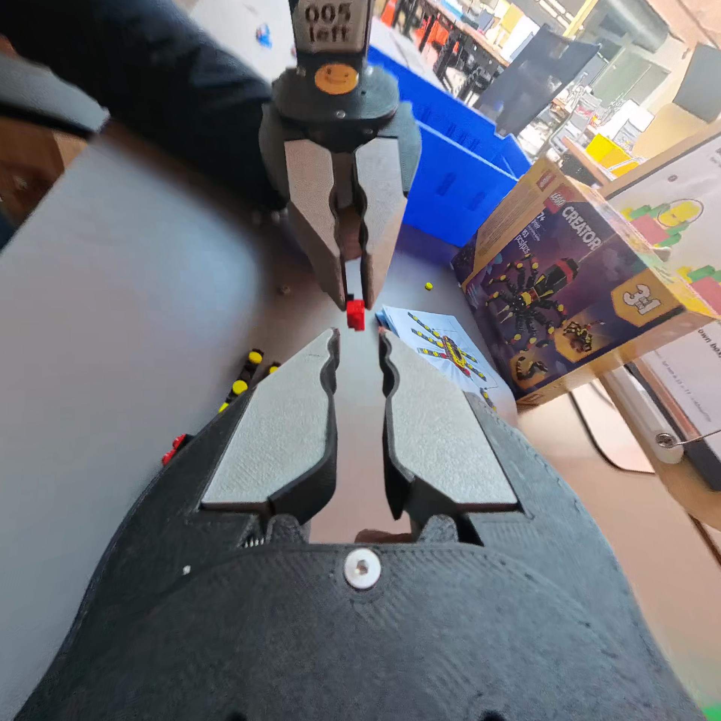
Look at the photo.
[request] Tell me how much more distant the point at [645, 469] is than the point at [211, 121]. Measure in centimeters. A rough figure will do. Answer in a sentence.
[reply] Depth difference is 8 cm.
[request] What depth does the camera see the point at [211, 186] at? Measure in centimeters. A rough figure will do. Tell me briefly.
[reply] Maybe 27 cm.
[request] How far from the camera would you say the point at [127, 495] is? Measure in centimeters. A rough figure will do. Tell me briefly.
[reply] About 14 cm.
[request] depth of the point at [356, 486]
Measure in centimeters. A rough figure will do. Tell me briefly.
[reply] 19 cm from the camera.
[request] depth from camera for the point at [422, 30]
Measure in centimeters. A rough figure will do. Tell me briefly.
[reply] 441 cm or so.
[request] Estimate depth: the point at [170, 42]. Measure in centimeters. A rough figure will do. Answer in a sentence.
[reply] It's about 22 cm away.
